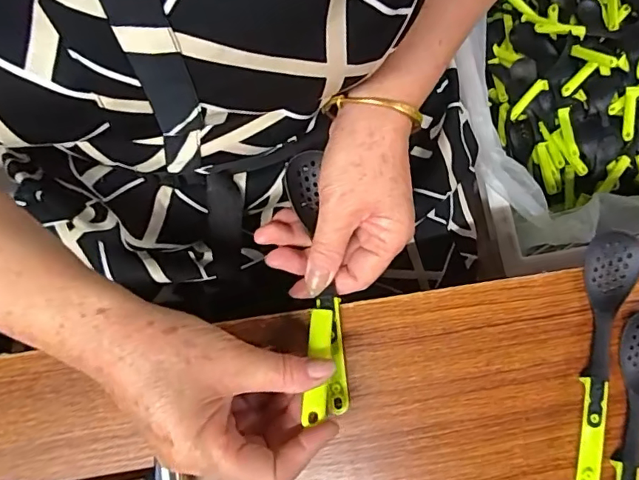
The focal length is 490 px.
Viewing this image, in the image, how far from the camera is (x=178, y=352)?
270mm

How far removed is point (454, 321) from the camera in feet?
1.085

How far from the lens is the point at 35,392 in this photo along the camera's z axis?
1.173 ft

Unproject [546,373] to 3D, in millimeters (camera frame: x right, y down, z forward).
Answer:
(157, 92, 317)

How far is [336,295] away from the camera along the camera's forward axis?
34.0 cm

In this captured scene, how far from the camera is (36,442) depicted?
13.87 inches

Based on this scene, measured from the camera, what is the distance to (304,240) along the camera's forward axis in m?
0.349

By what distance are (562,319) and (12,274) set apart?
1.086 feet

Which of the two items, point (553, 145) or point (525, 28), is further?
point (525, 28)

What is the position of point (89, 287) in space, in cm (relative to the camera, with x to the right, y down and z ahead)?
(-12.0, 2.6, 28.2)

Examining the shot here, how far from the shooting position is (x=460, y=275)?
0.473 meters

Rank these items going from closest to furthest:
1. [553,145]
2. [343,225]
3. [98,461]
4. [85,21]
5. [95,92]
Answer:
[85,21]
[95,92]
[343,225]
[98,461]
[553,145]

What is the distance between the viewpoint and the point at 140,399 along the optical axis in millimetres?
264

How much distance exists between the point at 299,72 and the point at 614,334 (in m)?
0.272

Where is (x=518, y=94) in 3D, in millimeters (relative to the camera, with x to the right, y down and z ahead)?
(304, -219, 710)

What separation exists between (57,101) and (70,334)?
0.391 feet

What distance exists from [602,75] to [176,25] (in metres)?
0.725

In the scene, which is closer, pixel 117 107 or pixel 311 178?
pixel 117 107

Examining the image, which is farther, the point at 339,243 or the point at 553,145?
the point at 553,145

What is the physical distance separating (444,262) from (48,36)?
37.3 cm

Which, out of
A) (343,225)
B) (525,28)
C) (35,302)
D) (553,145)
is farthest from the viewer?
(525,28)

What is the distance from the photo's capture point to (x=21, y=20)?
0.196 meters

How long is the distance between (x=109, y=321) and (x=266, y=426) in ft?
0.350
